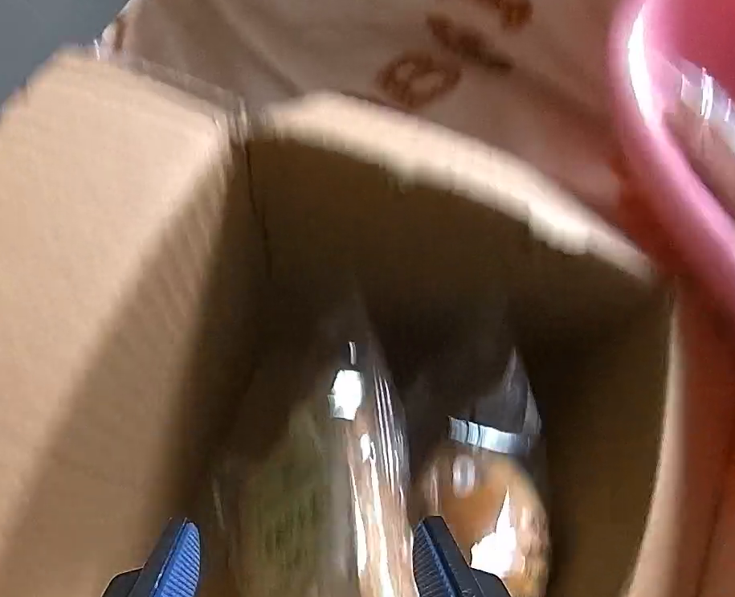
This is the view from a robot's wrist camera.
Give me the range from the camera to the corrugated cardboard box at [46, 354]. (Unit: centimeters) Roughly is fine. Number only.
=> 10
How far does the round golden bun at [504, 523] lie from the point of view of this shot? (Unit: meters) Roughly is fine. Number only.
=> 0.15
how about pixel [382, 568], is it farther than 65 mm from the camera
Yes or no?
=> Yes.
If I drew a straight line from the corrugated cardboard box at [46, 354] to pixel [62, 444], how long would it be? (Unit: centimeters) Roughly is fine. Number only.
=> 3
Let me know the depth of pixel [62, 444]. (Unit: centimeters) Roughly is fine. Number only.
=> 11
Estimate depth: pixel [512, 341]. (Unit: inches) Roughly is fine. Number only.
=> 7
